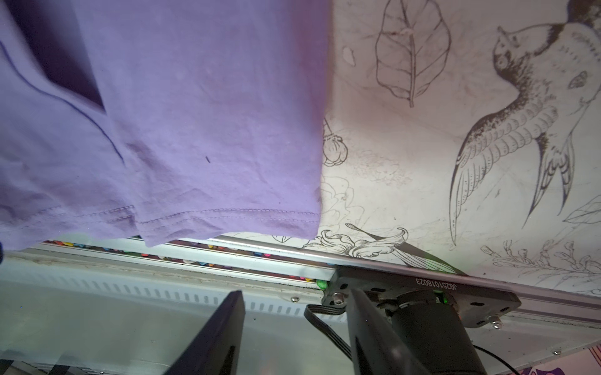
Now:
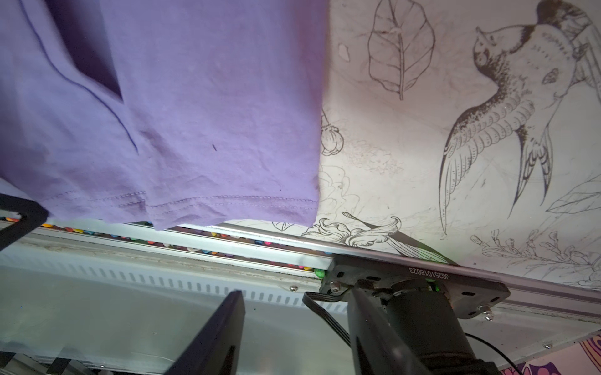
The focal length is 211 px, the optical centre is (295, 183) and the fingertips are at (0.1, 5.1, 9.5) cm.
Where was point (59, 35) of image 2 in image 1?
[26, 44]
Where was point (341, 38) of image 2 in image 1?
[346, 41]
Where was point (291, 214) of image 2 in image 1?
[291, 228]
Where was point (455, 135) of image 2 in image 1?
[470, 144]
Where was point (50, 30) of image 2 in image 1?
[15, 38]
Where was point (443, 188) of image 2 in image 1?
[454, 199]
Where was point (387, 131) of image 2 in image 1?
[395, 140]
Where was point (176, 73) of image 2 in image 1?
[162, 81]
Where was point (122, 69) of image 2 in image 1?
[102, 78]
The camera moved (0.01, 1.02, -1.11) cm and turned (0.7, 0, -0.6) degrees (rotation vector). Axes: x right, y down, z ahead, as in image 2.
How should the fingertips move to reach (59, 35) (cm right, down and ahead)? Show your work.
Same point in image 1: (26, 44)
Lens distortion: small
Without the rotation = (26, 44) rotated by (-0.7, 0, 0.6) degrees = (30, 45)
Shift in x = 30 - 59 = -29 px
Pixels from centre = 30 - 295 = -265 px
Depth = (focal length × move right - pixels from centre × move ahead) / shift = (211 × 0.01 - (-265) × (-1.11)) / (-29) = (2.11 - 294.15) / (-29) = -292.04 / (-29) = 10.1 cm
Right of the camera ≈ -11.4 cm
Down from the camera ≈ -6.6 cm
Offset = (right, down, depth) - fingertips = (-11.4, -6.6, 10.1) - (0.1, 5.1, 9.5) = (-11.5, -11.7, 0.6) cm
Between the fingers? no
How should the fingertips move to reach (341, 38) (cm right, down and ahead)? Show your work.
Same point in image 1: (346, 41)
Lens distortion: small
Without the rotation = (346, 41) rotated by (-0.7, 0, 0.6) degrees = (347, 45)
Shift in y = 45 - 38 = 7 px, too small to triangulate
Depth ≈ 10.9 cm
Right of the camera ≈ 2.4 cm
Down from the camera ≈ -7.0 cm
Offset = (right, down, depth) - fingertips = (2.4, -7.0, 10.9) - (0.1, 5.1, 9.5) = (2.3, -12.1, 1.4) cm
Between the fingers? no
